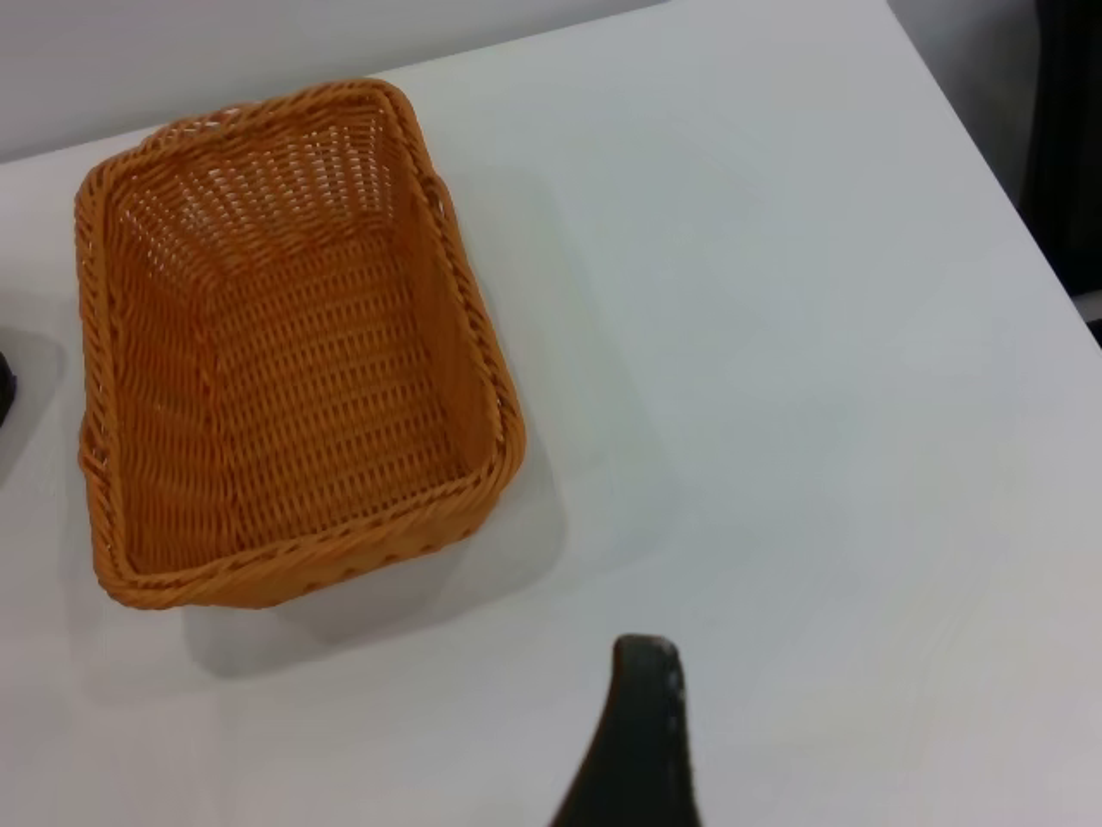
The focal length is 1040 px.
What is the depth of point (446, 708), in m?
0.494
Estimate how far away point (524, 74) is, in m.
0.734
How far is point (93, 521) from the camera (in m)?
0.476
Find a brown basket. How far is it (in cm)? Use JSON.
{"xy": [303, 422], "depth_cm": 59.3}
